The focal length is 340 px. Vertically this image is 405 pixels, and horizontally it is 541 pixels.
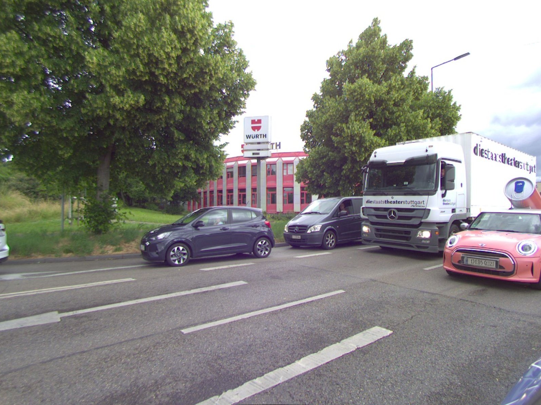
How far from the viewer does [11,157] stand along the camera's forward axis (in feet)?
36.1

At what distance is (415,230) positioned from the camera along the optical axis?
9275 mm

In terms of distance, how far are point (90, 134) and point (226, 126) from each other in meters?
4.73

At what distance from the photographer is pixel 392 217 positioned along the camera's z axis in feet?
32.4

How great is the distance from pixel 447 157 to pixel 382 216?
2407 millimetres

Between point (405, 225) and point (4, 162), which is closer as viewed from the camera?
point (405, 225)

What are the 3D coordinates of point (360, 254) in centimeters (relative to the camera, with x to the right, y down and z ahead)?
(259, 144, 958)

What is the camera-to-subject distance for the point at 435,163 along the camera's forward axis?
35.9 ft

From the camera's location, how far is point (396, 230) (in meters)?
9.77

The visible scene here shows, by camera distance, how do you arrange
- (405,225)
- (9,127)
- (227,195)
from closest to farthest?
(405,225), (9,127), (227,195)

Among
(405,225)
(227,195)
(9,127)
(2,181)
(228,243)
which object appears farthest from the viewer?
(227,195)

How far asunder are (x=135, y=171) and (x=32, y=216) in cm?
1594

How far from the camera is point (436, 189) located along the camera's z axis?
29.4ft

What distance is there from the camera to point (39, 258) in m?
9.51

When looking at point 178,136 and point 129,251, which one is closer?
point 129,251

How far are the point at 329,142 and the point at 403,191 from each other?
10.9m

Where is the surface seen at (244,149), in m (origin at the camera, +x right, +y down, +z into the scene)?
(-2.13, -4.19, 27.50)

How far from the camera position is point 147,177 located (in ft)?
41.5

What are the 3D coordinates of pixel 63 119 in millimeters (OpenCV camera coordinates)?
(-6279, -2423, 10191)

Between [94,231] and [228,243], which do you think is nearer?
[228,243]

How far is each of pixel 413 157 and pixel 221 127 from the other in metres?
6.58

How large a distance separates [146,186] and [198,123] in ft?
15.9

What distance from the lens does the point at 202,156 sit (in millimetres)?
12226
